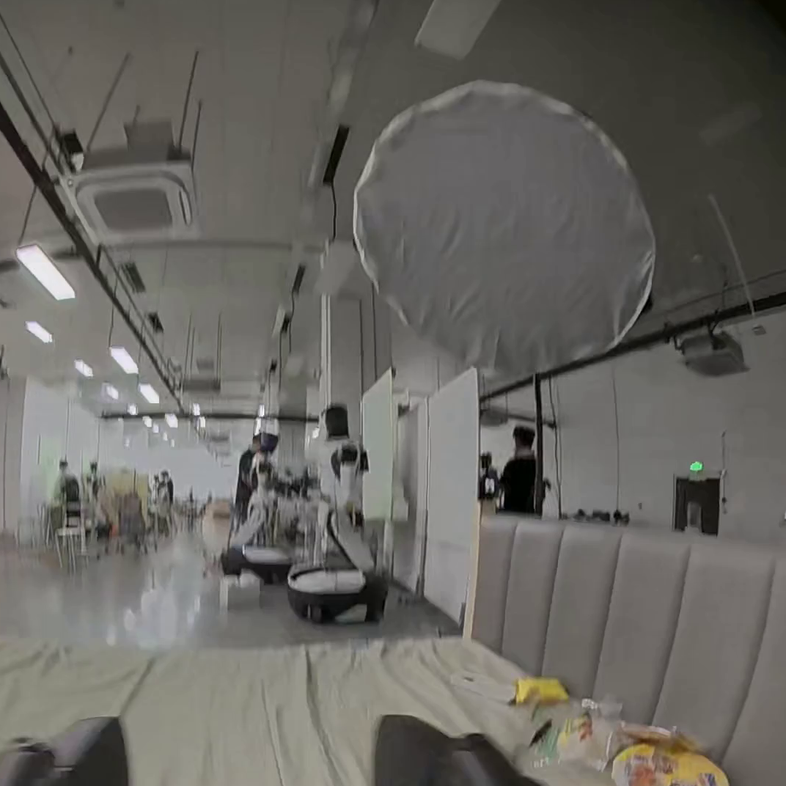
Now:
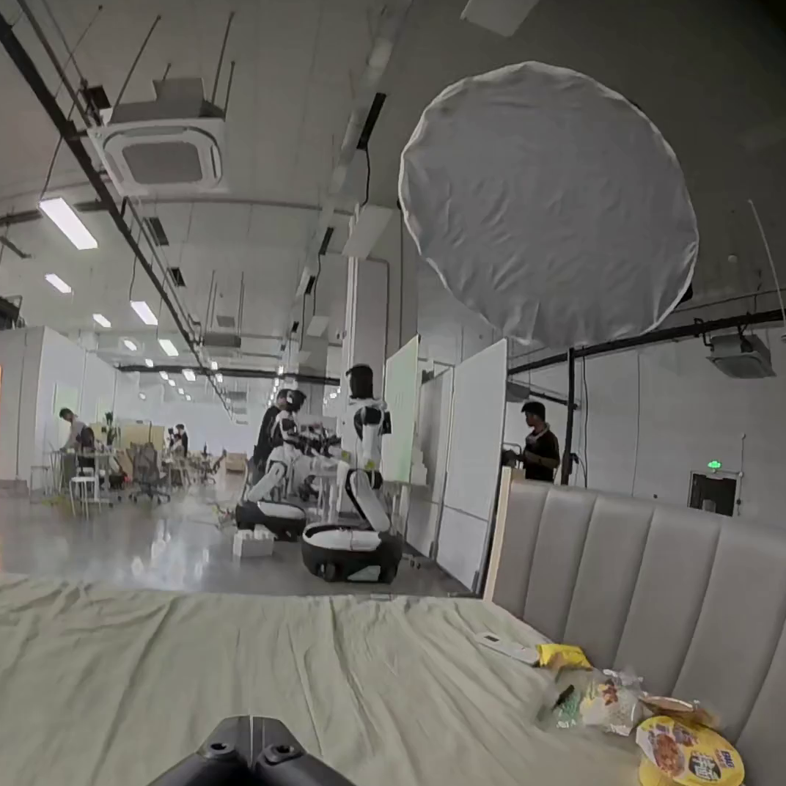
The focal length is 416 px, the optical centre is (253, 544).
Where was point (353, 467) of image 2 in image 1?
[333, 508]
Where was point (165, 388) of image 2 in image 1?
[149, 435]
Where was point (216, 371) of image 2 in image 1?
[199, 415]
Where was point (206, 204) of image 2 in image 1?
[179, 248]
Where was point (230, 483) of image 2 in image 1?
[218, 528]
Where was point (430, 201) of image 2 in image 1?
[385, 238]
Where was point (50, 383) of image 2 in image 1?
[35, 433]
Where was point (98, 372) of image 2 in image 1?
[81, 422]
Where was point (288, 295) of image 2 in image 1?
[264, 335]
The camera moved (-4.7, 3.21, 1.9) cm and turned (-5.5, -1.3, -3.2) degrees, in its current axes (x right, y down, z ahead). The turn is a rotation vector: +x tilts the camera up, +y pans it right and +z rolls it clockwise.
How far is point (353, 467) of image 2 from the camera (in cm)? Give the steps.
Same point in image 1: (333, 508)
Lens distortion: small
Corrected for the turn = (333, 508) rotated by (5.5, 1.3, 3.2) degrees = (347, 472)
Parallax in x = 347 - 353 = -6 px, too small to triangulate
Depth ≈ 277.8 cm
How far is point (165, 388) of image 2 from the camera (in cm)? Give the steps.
Same point in image 1: (149, 435)
Lens distortion: too large to triangulate
Depth ≈ 686.8 cm
